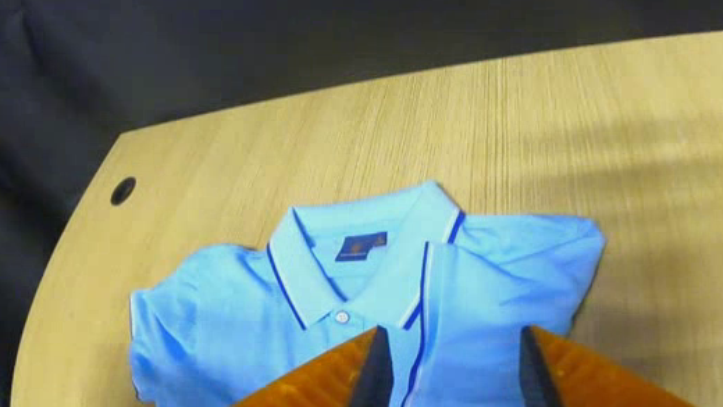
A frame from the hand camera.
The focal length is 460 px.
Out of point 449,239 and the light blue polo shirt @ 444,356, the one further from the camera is point 449,239.
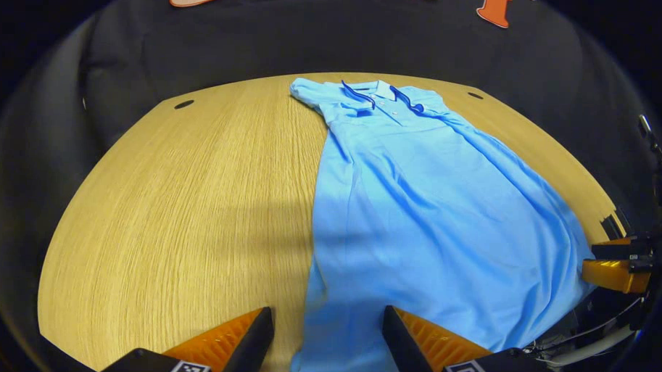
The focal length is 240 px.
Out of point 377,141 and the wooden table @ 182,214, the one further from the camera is point 377,141.
